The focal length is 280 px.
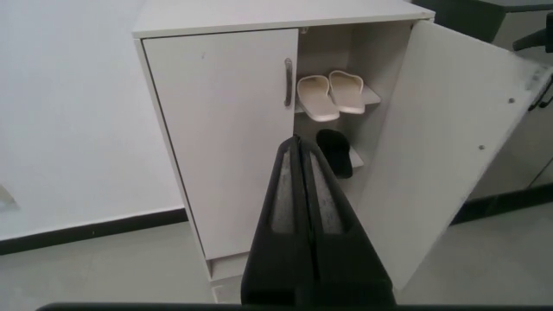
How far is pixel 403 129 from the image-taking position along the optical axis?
602mm

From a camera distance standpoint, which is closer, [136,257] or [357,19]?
[357,19]

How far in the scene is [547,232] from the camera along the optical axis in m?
1.194

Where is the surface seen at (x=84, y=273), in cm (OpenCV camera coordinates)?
(-59.5, 35.7, 87.7)

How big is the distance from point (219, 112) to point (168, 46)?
0.430 ft

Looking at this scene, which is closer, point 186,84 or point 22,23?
point 186,84

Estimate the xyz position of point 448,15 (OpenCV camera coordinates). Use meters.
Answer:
(0.388, -0.321, 0.625)

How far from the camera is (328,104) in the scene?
60.4cm

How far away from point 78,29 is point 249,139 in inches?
17.33

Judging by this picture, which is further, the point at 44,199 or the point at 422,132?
the point at 44,199

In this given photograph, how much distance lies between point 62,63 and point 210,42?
0.436 metres

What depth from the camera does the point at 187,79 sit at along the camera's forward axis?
438mm

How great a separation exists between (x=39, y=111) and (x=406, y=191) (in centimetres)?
88.7

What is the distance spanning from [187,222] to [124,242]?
0.209 meters

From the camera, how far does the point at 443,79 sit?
18.96 inches

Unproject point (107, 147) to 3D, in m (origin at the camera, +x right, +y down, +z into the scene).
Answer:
(-0.461, -0.032, 0.775)

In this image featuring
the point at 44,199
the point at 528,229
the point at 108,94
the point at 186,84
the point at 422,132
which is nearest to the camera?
the point at 186,84

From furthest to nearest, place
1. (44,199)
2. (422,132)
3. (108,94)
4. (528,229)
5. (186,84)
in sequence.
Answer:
(528,229), (44,199), (108,94), (422,132), (186,84)

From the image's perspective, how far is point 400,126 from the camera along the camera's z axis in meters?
0.612

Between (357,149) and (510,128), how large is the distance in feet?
1.377

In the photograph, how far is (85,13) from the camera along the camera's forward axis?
582 millimetres

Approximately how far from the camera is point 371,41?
0.652 m

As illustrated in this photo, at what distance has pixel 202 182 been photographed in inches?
22.79
